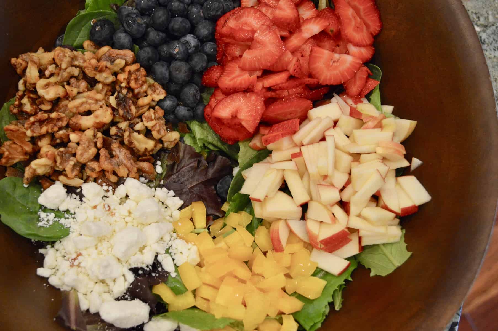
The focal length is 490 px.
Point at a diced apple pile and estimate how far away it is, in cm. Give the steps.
Pixel: (334, 180)
Opposite edges: (254, 208), (417, 159)
Span in the image = √((417 - 254)² + (208 - 159)²) = 170 px
Real span ≈ 11.6 cm
Distance from the camera = focal length × real span / span in the image = 490 × 11.6 / 170 = 33.4 cm
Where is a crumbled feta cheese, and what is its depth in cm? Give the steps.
Pixel: (124, 312)
Opposite edges: (98, 312), (148, 313)
Span in the image = √((148 - 98)² + (313 - 312)²) = 50 px
Real span ≈ 3.2 cm
Distance from the camera = focal length × real span / span in the image = 490 × 3.2 / 50 = 31.4 cm
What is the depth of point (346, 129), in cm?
34.4
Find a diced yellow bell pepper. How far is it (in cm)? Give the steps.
Pixel: (310, 287)
Opposite edges: (296, 287), (324, 287)
Span in the image = 324 - 296 = 28 px
Real span ≈ 1.9 cm
Distance from the camera = focal length × real span / span in the image = 490 × 1.9 / 28 = 33.2 cm
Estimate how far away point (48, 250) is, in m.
0.33
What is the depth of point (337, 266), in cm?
33.1
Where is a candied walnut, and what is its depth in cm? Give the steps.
Pixel: (92, 119)
Opposite edges: (69, 126), (112, 114)
Span in the image = √((112 - 69)² + (126 - 114)²) = 45 px
Real span ≈ 3.1 cm
Distance from the camera = focal length × real span / span in the image = 490 × 3.1 / 45 = 33.8 cm
